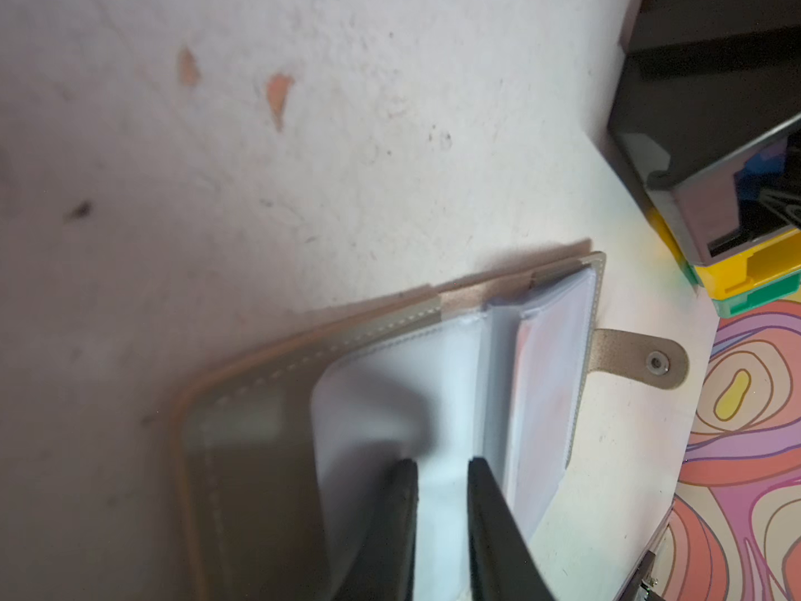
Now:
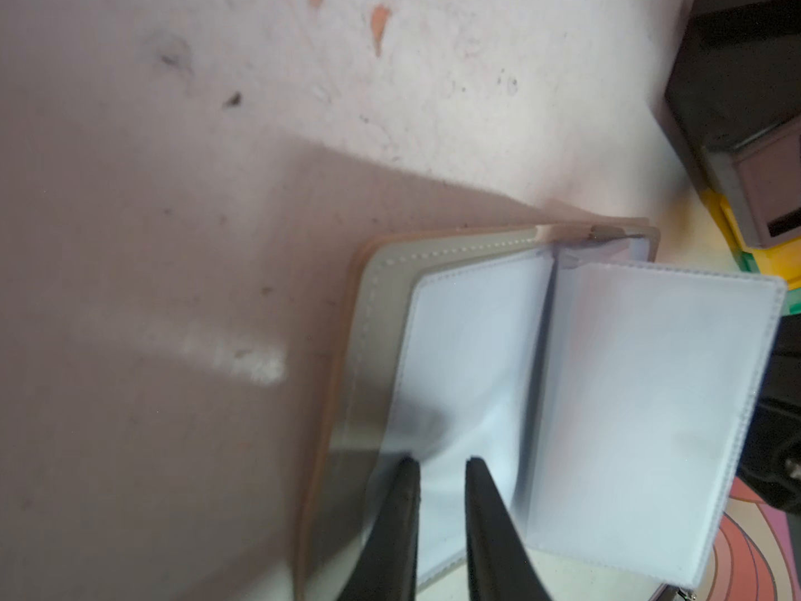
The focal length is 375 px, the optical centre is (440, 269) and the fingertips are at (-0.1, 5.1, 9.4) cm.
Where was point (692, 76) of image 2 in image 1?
[632, 111]
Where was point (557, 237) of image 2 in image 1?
[494, 293]
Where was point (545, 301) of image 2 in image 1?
[493, 356]
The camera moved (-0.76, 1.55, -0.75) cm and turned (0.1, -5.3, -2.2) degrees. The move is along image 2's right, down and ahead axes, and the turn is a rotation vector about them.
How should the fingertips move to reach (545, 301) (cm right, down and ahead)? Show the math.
Same point in image 1: (493, 356)
Lens distortion: small
Corrected for the turn = (493, 356) rotated by (-0.1, 5.3, 2.2) degrees = (525, 361)
Parallax in y = 361 − 301 = 60 px
Pixels from centre = 361 − 269 = 92 px
Depth = (focal length × move down − pixels from centre × move ahead) ÷ parallax = (375 × 1.55 − 92 × (-0.75)) ÷ 60 = (581.25 − (-69)) ÷ 60 = 650.25 ÷ 60 = 10.8 cm
Right of the camera = (x − centre x) × depth ÷ focal length = (545 − 440) × 10.8 ÷ 375 = 3.0 cm
Down from the camera = (y − centre y) × depth ÷ focal length = (301 − 269) × 10.8 ÷ 375 = 0.9 cm
Offset = (right, down, depth) − fingertips = (3.0, 0.9, 10.8) − (-0.1, 5.1, 9.4) = (3.1, -4.2, 1.4) cm
Between the fingers? no
